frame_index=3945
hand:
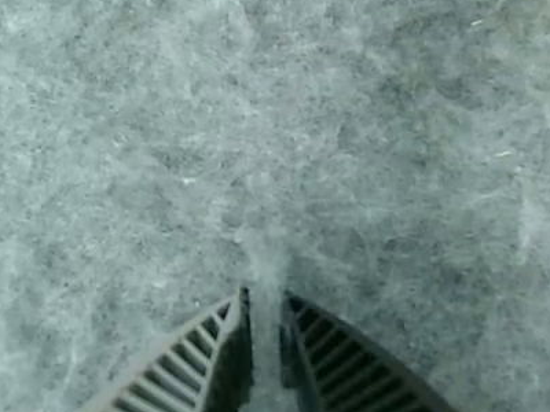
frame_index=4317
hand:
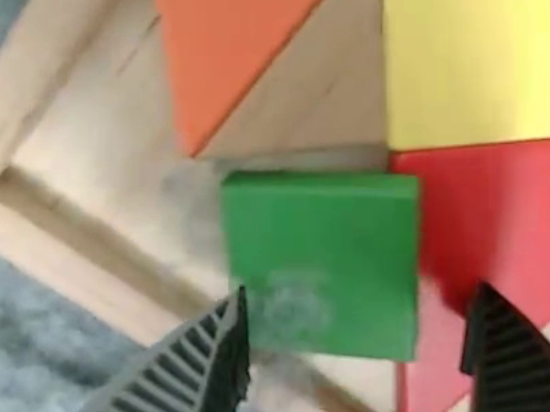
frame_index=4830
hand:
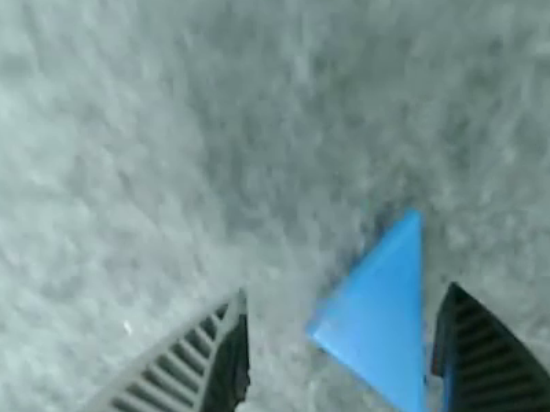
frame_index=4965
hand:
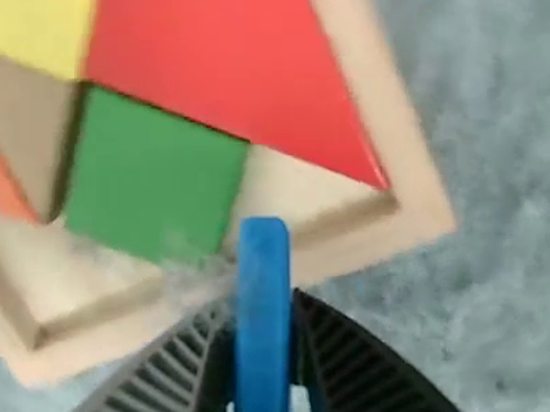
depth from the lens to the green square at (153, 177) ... 14 cm
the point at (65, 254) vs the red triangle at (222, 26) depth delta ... 4 cm
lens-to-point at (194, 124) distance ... 13 cm
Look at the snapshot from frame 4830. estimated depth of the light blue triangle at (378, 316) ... 13 cm
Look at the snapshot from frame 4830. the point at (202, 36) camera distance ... 13 cm
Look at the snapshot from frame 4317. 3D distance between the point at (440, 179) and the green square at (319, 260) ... 3 cm
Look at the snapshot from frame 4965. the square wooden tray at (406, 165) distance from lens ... 13 cm
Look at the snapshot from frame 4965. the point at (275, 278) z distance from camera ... 11 cm
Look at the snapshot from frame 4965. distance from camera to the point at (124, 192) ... 14 cm
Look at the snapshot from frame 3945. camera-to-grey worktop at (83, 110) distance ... 17 cm
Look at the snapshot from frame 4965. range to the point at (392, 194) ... 14 cm
